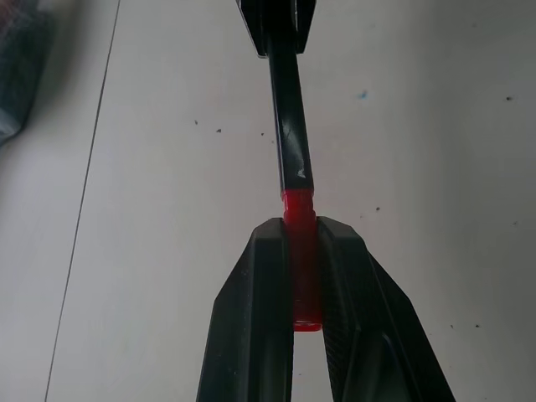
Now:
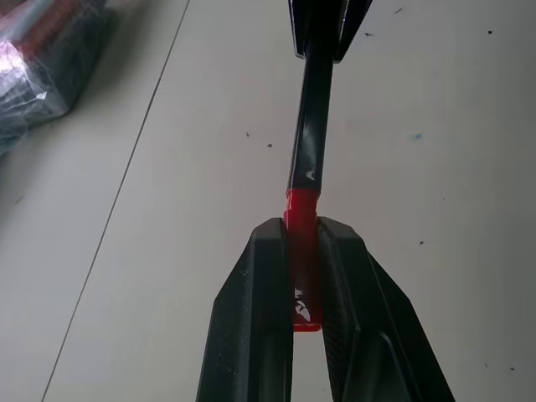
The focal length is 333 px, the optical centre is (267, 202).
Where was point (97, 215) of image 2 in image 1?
[65, 227]
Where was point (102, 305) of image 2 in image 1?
[83, 313]
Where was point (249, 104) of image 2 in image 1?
[191, 90]
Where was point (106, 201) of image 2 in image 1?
[72, 212]
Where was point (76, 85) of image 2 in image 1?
[23, 100]
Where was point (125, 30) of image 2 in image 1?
[62, 34]
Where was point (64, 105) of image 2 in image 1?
[14, 123]
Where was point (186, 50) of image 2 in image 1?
[125, 45]
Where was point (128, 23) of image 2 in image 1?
[64, 26]
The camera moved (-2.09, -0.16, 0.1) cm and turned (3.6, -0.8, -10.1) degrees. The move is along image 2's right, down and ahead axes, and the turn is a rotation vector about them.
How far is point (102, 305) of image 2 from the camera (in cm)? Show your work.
Match in image 1: (83, 313)
Lens distortion: small
Without the rotation = (83, 313) rotated by (-3.6, 0.8, 10.1) degrees = (67, 301)
Parallax in x = 67 - 102 = -35 px
Pixels from centre = 67 - 267 = -200 px
Depth = (focal length * move right - pixels from centre * move ahead) / parallax = (333 * (-2.09) - (-200) * 0.1) / (-35) = (-695.97 - (-20)) / (-35) = -675.97 / (-35) = 19.3 cm
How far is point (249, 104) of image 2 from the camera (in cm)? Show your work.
Match in image 1: (191, 90)
Lens distortion: small
Without the rotation = (191, 90) rotated by (-3.6, 0.8, 10.1) degrees = (216, 102)
Parallax in x = 216 - 249 = -33 px
Pixels from centre = 216 - 267 = -51 px
Depth = (focal length * move right - pixels from centre * move ahead) / parallax = (333 * (-2.09) - (-51) * 0.1) / (-33) = (-695.97 - (-5.1)) / (-33) = -690.87 / (-33) = 20.9 cm
